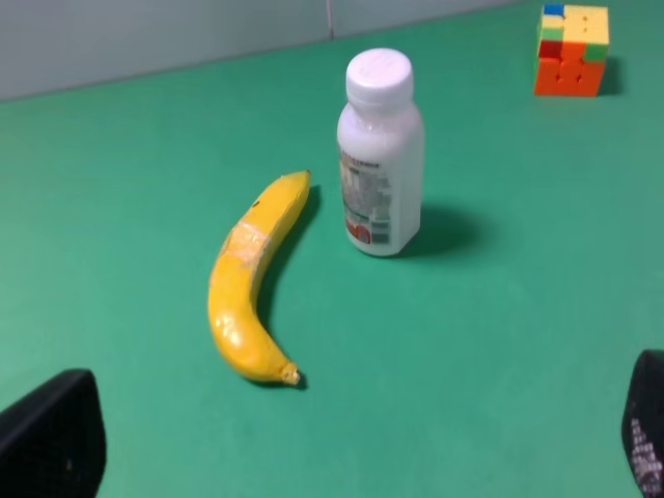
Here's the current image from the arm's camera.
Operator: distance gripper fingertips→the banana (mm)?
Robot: 332 mm
